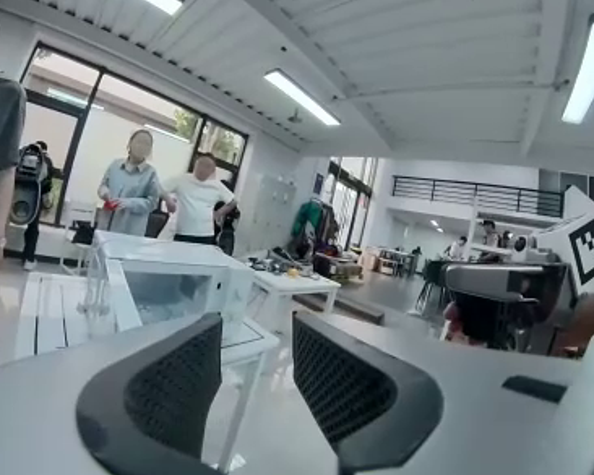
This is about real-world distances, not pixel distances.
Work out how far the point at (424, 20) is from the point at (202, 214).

2.57 m

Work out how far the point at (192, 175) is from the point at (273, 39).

1.61 m

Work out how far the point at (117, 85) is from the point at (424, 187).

6.26 m

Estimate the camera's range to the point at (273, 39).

1.90 m

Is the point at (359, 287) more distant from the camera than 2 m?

yes

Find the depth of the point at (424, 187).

5.39 m

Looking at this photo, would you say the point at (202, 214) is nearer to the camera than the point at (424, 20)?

no

